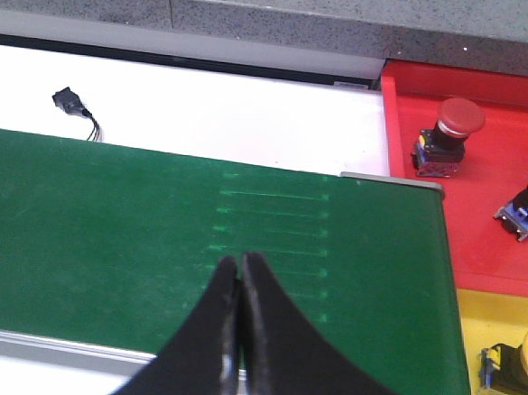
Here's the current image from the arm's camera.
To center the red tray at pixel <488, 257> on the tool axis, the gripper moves 8.1 in right and 5.0 in down.
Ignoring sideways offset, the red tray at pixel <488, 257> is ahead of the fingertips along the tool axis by 8.5 in.
